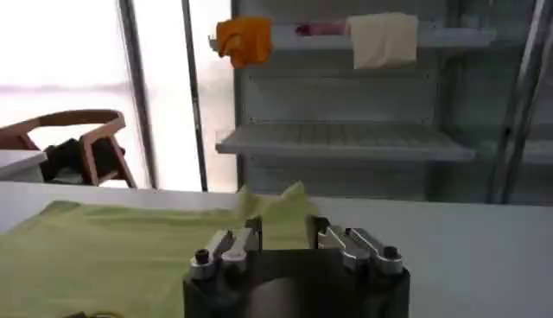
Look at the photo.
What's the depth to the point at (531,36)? That's 0.732 meters.
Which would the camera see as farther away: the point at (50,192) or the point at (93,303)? The point at (50,192), it's more distant.
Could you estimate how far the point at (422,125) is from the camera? 1.263 meters.
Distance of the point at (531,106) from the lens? 0.790 meters, roughly.
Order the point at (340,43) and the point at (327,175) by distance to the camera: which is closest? The point at (340,43) is closer to the camera.
